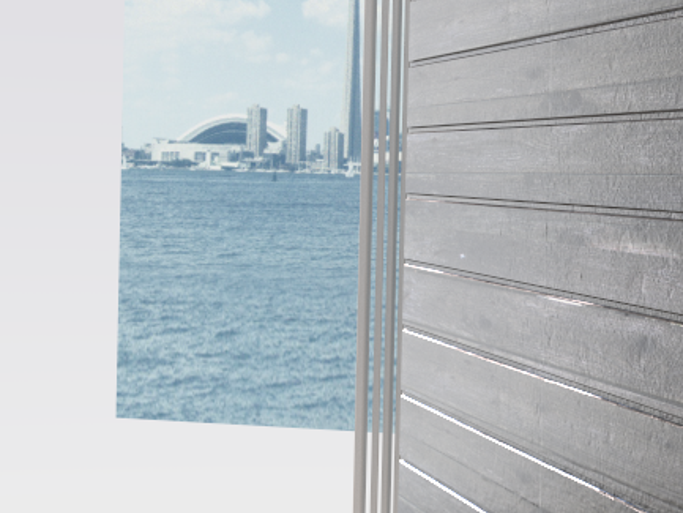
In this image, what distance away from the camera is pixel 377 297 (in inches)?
125

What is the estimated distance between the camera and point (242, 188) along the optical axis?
3325 centimetres

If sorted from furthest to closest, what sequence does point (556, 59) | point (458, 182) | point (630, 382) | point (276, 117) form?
point (276, 117), point (458, 182), point (556, 59), point (630, 382)

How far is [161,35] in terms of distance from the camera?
33.5 metres

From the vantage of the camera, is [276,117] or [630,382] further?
[276,117]

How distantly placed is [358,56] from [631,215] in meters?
30.9

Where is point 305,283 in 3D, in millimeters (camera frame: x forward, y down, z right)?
(33015, 619, -838)

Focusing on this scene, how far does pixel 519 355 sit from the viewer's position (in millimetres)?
2166

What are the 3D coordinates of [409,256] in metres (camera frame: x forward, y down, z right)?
(2.66, 0.00, 0.13)

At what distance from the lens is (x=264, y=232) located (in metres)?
33.2

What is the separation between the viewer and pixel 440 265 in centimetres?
250

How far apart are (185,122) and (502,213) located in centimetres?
3166

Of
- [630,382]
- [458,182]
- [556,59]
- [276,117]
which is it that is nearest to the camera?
[630,382]

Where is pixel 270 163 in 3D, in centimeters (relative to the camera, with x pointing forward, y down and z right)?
(3304, -220, -166)

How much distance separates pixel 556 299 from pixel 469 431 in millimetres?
412

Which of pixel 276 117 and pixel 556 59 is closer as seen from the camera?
pixel 556 59

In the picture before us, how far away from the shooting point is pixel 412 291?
264 cm

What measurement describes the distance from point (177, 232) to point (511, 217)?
3176cm

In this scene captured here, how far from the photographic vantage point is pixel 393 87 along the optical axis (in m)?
3.14

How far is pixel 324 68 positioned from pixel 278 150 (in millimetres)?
2212

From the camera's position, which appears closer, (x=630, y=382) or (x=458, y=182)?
(x=630, y=382)

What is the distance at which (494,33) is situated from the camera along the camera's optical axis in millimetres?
2262

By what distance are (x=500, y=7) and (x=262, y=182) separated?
102 feet
